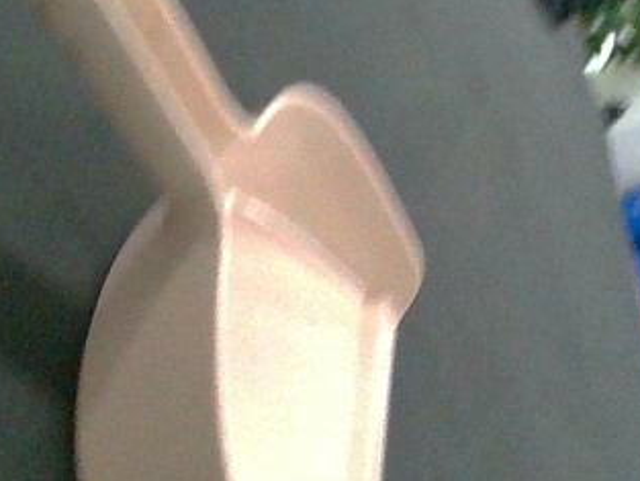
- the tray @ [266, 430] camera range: 31.0cm
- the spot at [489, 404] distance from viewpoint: 53.2cm
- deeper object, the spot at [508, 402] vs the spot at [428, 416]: the spot at [508, 402]
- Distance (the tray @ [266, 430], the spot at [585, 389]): 54.0cm
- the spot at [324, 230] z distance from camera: 38.2cm
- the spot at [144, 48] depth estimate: 19.4cm
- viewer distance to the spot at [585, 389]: 77.0cm
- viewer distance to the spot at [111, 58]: 18.9cm
